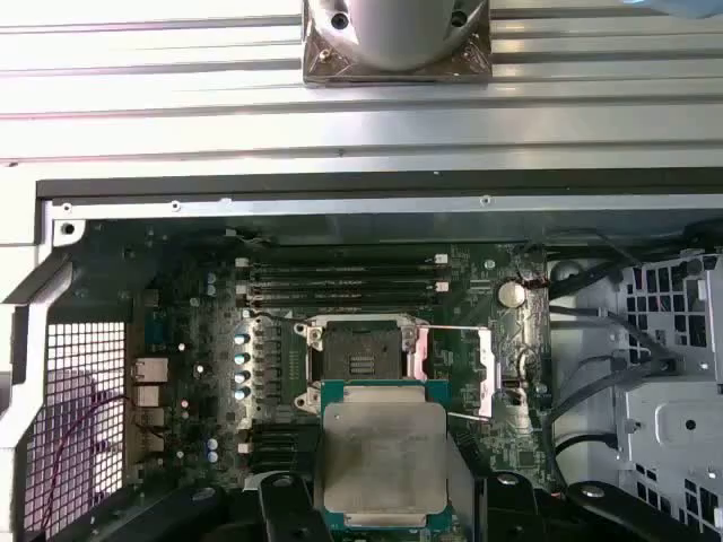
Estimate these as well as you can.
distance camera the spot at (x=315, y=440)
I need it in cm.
In this image, the depth of the spot at (x=315, y=440) is roughly 14.7cm.

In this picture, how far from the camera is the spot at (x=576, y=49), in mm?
Looking through the camera, the spot at (x=576, y=49) is about 381mm away.

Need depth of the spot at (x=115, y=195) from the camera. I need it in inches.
Relative to the camera, the spot at (x=115, y=195) sits at a depth of 7.9in.

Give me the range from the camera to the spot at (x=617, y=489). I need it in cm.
From the lens, the spot at (x=617, y=489) is about 10.7cm away.

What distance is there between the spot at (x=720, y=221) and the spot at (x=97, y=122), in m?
The 3D distance between the spot at (x=720, y=221) and the spot at (x=97, y=122) comes to 0.468m.

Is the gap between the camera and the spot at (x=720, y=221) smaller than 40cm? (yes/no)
Yes.

